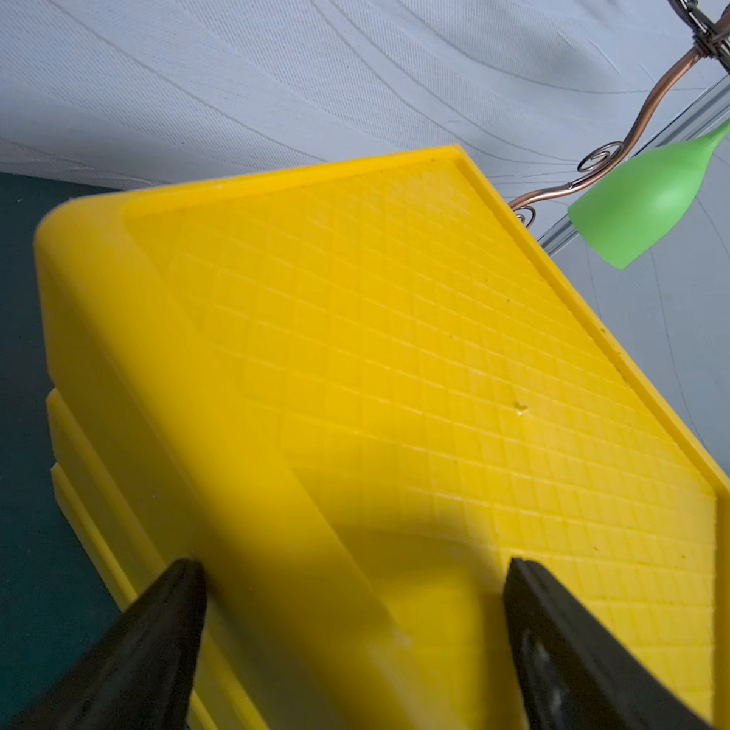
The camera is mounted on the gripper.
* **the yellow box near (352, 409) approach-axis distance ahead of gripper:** 26 millimeters
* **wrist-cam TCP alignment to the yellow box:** 2 millimeters left, 29 millimeters up
